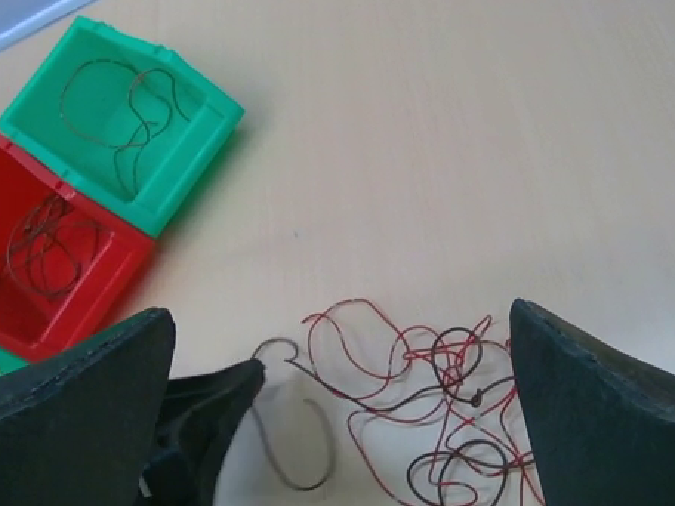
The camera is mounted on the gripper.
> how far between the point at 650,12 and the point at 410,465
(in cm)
I'd say 31.4 centimeters.
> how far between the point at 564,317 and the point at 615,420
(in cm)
I'd say 24.4 centimeters.
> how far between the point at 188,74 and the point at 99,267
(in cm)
I'd say 15.4 centimeters.
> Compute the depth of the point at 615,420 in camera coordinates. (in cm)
Approximately 8.7 centimeters.
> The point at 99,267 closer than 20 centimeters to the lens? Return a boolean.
False
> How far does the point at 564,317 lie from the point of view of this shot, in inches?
12.4 inches or so.
